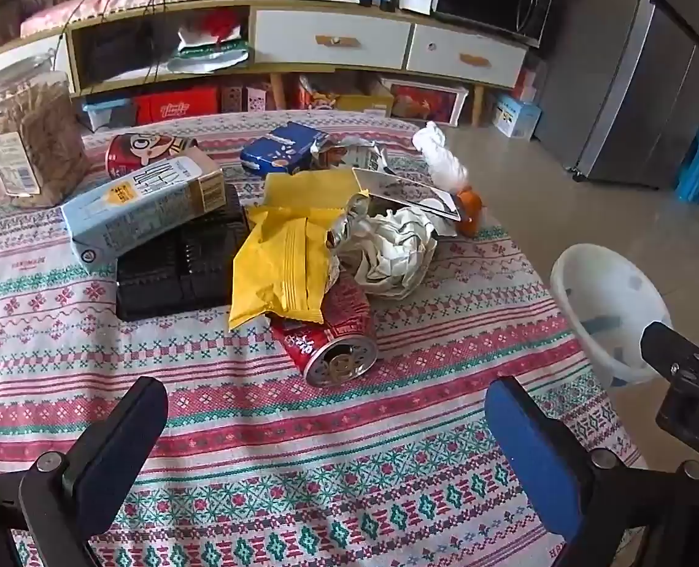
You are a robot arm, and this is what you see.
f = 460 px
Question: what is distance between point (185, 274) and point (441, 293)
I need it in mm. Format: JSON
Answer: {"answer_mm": 206}

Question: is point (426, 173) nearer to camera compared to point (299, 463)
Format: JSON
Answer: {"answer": false}

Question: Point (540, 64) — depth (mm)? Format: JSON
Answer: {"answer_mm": 1196}

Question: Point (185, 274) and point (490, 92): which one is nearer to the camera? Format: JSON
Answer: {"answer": "point (185, 274)"}

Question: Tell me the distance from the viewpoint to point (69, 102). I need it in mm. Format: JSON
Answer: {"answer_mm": 282}

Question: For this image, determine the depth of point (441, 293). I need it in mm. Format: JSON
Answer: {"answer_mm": 316}

